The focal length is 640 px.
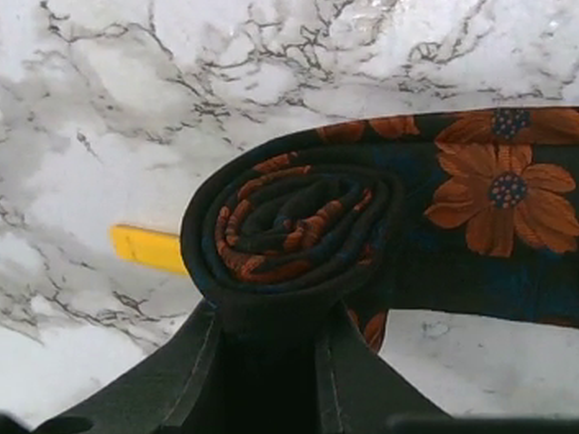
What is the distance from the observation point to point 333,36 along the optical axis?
0.663 feet

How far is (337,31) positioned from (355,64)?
1.2 centimetres

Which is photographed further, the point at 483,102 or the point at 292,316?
the point at 483,102

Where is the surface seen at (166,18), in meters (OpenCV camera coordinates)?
(-0.043, -0.070, 0.229)

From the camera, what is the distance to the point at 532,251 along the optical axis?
0.176 meters

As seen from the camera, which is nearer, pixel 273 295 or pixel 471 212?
pixel 273 295

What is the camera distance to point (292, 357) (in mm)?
101

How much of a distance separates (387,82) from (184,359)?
0.125 meters

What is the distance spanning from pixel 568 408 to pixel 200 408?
6.02 inches

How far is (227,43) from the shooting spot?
0.721ft

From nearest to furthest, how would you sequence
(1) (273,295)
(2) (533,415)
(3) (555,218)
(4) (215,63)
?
(1) (273,295), (3) (555,218), (2) (533,415), (4) (215,63)

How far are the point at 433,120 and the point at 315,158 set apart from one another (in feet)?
0.128

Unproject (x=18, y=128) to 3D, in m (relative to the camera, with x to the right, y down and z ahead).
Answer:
(-0.115, -0.038, 0.275)

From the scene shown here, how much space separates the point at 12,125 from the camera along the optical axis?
0.906 feet

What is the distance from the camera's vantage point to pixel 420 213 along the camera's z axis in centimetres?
18.6

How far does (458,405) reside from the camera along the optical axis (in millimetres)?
211

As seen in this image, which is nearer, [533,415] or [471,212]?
[471,212]

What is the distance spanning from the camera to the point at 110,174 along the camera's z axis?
257 mm

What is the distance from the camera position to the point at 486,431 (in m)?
0.033

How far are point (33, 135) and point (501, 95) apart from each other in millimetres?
190

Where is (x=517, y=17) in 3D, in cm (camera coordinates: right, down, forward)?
(6.3, -5.5, 17.6)

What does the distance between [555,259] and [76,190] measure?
0.615 ft

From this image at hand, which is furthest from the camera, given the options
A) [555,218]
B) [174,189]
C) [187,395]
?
[174,189]
